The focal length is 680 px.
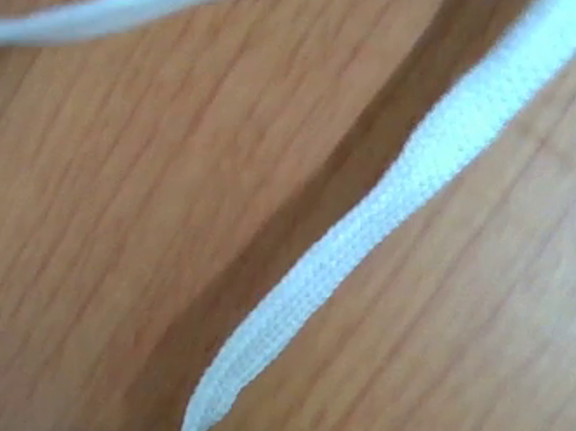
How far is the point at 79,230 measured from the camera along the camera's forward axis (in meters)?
0.092

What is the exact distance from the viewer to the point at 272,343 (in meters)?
0.091

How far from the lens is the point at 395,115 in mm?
92

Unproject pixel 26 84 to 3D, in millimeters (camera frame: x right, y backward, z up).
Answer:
(-35, -88, 18)

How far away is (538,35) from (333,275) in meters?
0.038

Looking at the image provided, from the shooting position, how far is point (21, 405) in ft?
0.311

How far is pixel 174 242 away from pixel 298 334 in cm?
2.1

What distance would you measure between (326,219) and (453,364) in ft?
0.088

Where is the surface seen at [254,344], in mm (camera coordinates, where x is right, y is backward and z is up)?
(-5, -91, -17)

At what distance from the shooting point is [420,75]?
0.091 m

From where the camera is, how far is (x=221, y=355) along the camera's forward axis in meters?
0.091

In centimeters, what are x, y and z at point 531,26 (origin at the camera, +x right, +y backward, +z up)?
(2.9, -8.8, 2.3)

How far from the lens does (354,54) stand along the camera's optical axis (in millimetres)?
90

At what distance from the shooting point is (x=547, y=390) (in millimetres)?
98

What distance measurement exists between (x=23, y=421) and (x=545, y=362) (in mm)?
74

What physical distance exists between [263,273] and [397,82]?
30 mm

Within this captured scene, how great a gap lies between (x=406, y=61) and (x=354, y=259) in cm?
2.6

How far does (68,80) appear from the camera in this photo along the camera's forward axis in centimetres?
8.9
